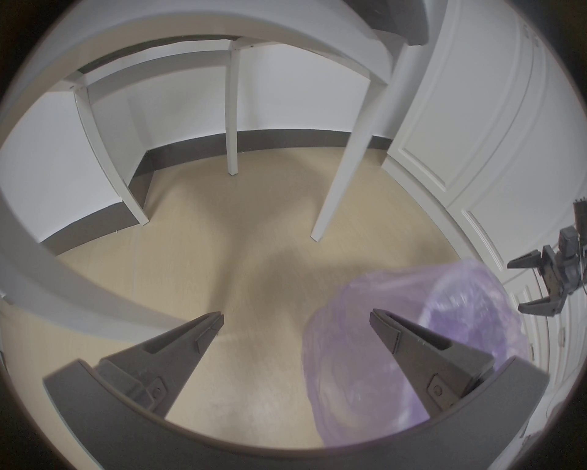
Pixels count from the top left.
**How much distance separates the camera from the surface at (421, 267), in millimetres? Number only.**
413

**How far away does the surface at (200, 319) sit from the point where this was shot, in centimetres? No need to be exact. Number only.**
8

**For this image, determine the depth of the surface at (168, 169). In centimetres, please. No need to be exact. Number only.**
49

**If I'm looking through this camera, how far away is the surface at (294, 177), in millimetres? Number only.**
554

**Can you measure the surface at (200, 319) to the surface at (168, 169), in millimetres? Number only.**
672

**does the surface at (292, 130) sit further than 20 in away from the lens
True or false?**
true

